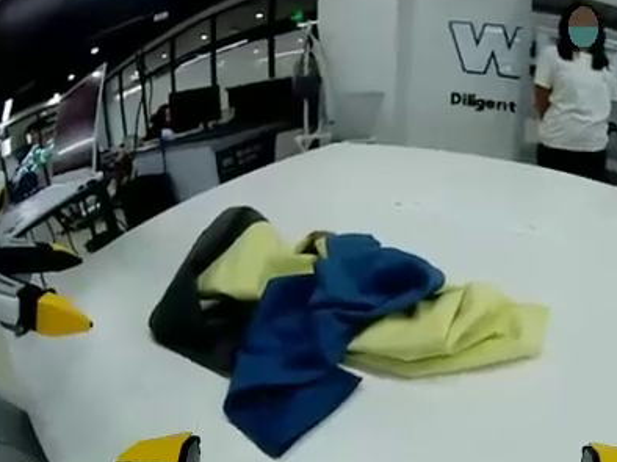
| camera-to-spot at (417, 58) distance (meters) | 2.39 |
| the spot at (447, 82) → the spot at (400, 201) length (meters) | 2.31 |
| nearer of the spot at (550, 79) and the spot at (400, 201) | spot at (400, 201) |
| farther one between the spot at (447, 82) and the spot at (146, 461) | spot at (447, 82) |
| viewer distance to the spot at (431, 129) (meters) | 2.54 |
| depth reading for the spot at (110, 185) (meters) | 3.77 |
